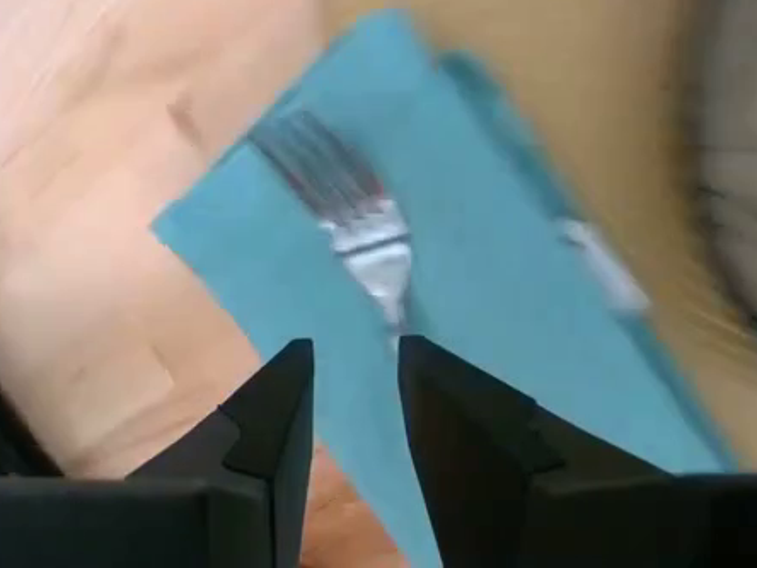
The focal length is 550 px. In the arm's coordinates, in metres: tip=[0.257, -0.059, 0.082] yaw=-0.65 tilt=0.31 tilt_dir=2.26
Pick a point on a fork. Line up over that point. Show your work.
Fork: pixel (353, 229)
Spot straight below the gripper: (408, 261)
Gap right in the picture ≈ -0.019 m
Gap up in the picture ≈ 0.010 m
Picture right, in the arm's axes = (cos(yaw), sin(yaw)) = (cos(-0.65), sin(-0.65)) = (0.796, -0.605)
Picture up, in the arm's axes = (-sin(yaw), cos(yaw)) = (0.605, 0.796)
Move = gap right · picture right + gap up · picture up = -0.019 · (0.796, -0.605) + 0.010 · (0.605, 0.796) = (-0.009, 0.019) m
Goal = tip + move = (0.257, -0.059) + (-0.009, 0.019) = (0.248, -0.040) m
Length of the move = √((-0.009)² + 0.019²) = 0.021 m
Lined up to begin with (within 0.02 m)? 0.021 ≥ 0.02, so no
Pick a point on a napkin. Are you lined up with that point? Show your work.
Napkin: pixel (473, 278)
Spot straight below the gripper: (408, 261)
Gap right in the picture ≈ 0.021 m
Gap up in the picture ≈ -0.004 m
Picture right, in the arm's axes = (cos(yaw), sin(yaw)) = (cos(-0.65), sin(-0.65)) = (0.796, -0.605)
Picture up, in the arm's axes = (-sin(yaw), cos(yaw)) = (0.605, 0.796)
Move = gap right · picture right + gap up · picture up = 0.021 · (0.796, -0.605) + (-0.004) · (0.605, 0.796) = (0.014, -0.016) m
Goal = tip + move = (0.257, -0.059) + (0.014, -0.016) = (0.271, -0.075) m
Length of the move = √(0.014² + (-0.016)²) = 0.021 m
Lined up (within 0.02 m)? 0.021 ≥ 0.02, so no
